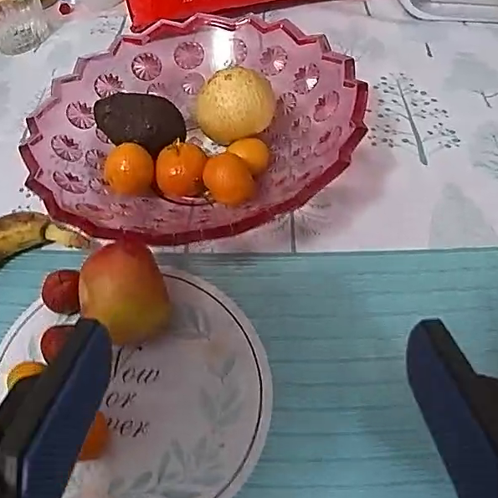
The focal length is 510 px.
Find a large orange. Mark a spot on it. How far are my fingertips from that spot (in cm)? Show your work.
Where the fingertips would meet: pixel (263, 330), depth ≈ 12.9 cm
Large orange: pixel (180, 163), depth ≈ 38.9 cm
Forward = object depth - fingertip depth = 38.9 - 12.9 = 26.0 cm
Right of the fingertips ≈ -6.1 cm
Down from the fingertips ≈ -5.6 cm
Straight-line distance = sqrt(forward^2 + right^2 + down^2) = sqrt(26.0^2 + (-6.1)^2 + (-5.6)^2) = 27.3 cm
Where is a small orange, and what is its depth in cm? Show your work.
Pixel: (129, 167)
Edges: (128, 142), (128, 194)
Span in the image = 194 - 142 = 52 px
Actual span ≈ 4.0 cm
Depth = focal length * actual span / span in the image = 510 * 4.0 / 52 = 39.2 cm
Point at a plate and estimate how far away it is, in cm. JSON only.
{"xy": [189, 397], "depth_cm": 30.3}
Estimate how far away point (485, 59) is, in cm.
51.8
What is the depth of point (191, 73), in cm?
48.3
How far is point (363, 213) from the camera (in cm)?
39.2
